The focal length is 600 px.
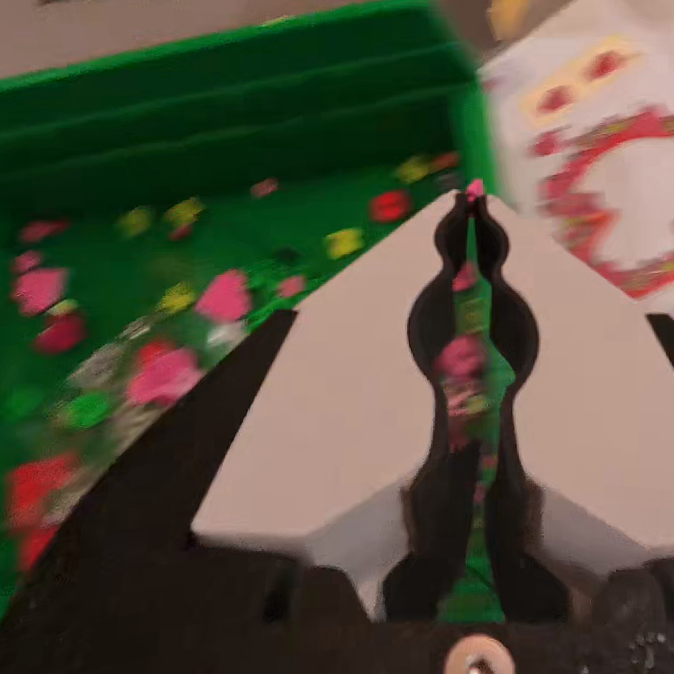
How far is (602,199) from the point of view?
0.864ft

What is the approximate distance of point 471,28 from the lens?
1.013 feet

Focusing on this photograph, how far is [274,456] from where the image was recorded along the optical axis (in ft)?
0.258

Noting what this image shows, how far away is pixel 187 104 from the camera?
0.892 ft

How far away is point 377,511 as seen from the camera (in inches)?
2.91

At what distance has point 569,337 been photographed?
0.292 ft

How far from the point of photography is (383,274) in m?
0.106

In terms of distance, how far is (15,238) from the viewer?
38.3 cm
